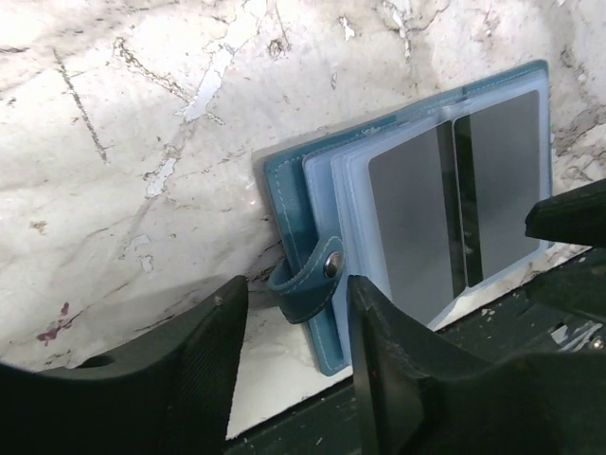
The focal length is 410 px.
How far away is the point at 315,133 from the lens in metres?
0.157

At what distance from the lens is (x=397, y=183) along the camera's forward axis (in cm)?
15.6

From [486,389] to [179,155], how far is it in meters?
0.120

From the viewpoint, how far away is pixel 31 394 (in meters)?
0.042

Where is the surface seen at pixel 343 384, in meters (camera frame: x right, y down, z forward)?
(0.020, 0.076, 0.196)

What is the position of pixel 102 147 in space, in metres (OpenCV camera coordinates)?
(-0.061, -0.024, 0.127)

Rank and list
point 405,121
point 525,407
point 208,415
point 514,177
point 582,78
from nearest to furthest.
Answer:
point 525,407
point 208,415
point 405,121
point 514,177
point 582,78

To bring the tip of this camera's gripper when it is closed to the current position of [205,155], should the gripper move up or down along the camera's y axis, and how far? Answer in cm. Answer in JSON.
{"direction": "up", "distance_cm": 4.5}

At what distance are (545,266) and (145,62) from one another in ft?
0.804

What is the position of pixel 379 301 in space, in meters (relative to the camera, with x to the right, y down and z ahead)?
(0.021, 0.020, 0.111)

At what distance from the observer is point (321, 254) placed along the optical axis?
137 mm

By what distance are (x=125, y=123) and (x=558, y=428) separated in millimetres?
131

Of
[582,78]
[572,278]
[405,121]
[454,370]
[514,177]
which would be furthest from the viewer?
[582,78]

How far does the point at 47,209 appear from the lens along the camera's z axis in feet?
0.407

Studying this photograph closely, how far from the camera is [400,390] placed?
0.222 ft

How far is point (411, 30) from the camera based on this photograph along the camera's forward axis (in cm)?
16.4

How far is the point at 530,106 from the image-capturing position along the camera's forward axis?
0.617 ft

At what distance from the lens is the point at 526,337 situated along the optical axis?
25.9cm

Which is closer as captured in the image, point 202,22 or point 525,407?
point 525,407

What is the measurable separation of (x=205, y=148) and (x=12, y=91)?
54 mm

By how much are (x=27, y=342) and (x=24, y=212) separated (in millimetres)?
41

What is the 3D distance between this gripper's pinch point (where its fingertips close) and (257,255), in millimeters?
20

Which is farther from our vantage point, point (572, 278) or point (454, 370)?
point (572, 278)

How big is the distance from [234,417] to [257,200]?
9.2 cm

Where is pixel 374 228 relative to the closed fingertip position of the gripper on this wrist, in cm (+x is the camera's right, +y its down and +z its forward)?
(2.9, -2.0, 0.3)

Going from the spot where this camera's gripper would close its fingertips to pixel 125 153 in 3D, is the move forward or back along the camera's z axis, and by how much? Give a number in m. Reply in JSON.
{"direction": "back", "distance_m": 0.019}

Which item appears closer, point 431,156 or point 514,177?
point 431,156
